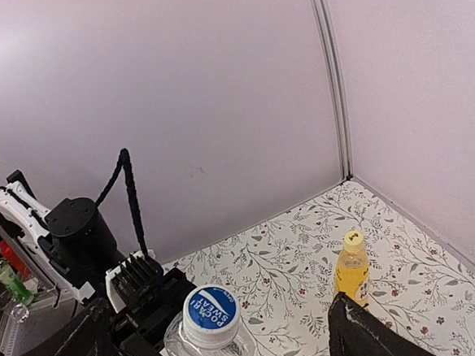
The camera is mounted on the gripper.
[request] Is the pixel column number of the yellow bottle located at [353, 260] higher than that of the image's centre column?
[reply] yes
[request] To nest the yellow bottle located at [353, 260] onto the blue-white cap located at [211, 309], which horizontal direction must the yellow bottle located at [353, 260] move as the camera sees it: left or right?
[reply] left
